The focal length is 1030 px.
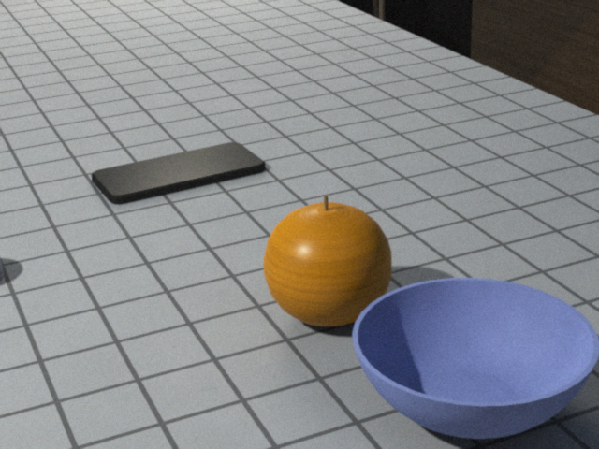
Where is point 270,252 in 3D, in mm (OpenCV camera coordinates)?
(-19, 17, 649)

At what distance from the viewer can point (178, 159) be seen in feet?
3.050

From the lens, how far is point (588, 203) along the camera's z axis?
2.718 ft

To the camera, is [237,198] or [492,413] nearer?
[492,413]

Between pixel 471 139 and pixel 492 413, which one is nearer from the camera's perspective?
pixel 492 413

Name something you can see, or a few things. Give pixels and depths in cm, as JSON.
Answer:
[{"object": "phone", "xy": [176, 172], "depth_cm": 90.1}]

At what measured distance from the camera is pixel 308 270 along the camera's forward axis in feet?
2.058

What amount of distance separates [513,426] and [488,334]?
4.18 inches

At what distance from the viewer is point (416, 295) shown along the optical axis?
2.038 feet

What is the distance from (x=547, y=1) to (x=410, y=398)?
444.7 centimetres

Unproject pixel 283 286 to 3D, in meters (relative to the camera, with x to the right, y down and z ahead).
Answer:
(-0.010, 0.039, 0.640)

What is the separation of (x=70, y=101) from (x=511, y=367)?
67.5 centimetres

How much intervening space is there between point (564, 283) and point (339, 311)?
0.175 meters

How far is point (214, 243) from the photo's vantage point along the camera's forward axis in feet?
2.587

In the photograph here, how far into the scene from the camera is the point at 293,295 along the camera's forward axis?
0.637m

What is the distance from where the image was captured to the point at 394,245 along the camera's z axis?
2.537 ft

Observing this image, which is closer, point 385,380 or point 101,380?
point 385,380

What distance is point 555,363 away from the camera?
588 mm
